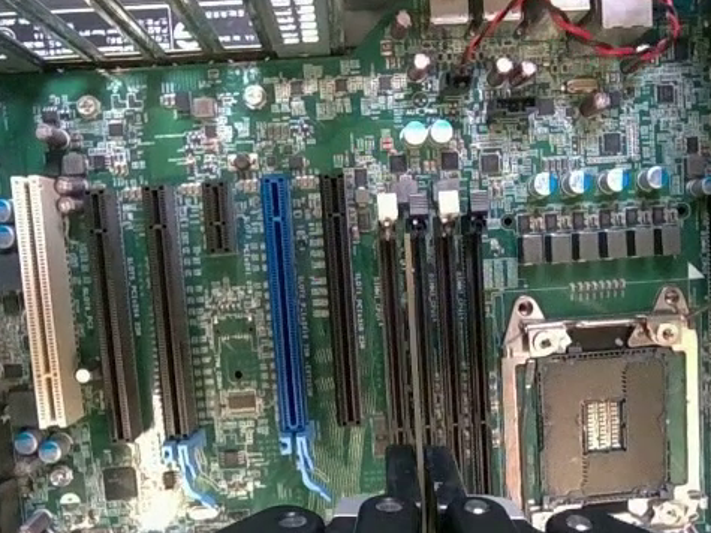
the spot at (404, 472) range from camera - 13.2 cm
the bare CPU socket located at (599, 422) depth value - 21.8 cm
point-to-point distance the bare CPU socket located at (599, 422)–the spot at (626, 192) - 8.8 cm
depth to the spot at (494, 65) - 20.8 cm
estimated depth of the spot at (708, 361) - 22.1 cm
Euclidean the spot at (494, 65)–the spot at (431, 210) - 5.5 cm
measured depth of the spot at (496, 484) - 21.7 cm
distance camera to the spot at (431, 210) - 21.6 cm
